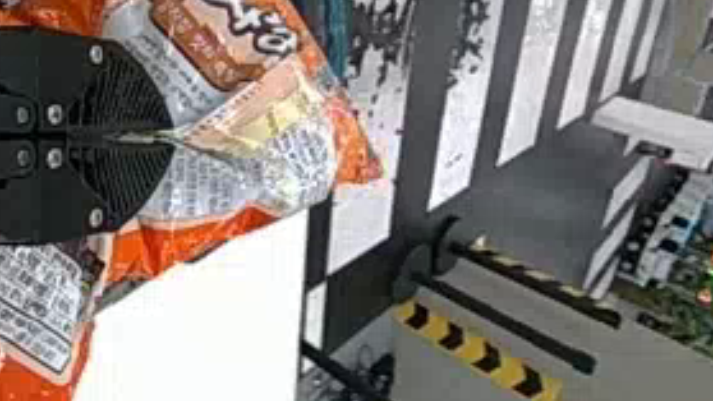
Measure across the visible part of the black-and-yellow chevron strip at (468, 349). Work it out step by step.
Physical span ≈ 80.4 cm
Opposite edges: (396, 309), (559, 400)
Apparent span = √((559 − 396)² + (400 − 309)²) = 187 px
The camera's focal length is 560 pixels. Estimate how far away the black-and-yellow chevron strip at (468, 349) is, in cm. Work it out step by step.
Distance from the camera = focal length × physical span ÷ apparent span = 560 × 80.4 ÷ 187 = 240.8 cm
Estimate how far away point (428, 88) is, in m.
2.43
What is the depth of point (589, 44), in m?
4.25
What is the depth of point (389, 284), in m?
2.78
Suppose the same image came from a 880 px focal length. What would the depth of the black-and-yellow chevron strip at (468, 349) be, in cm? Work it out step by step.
Distance from the camera = focal length × physical span ÷ apparent span = 880 × 80.4 ÷ 187 = 378.4 cm
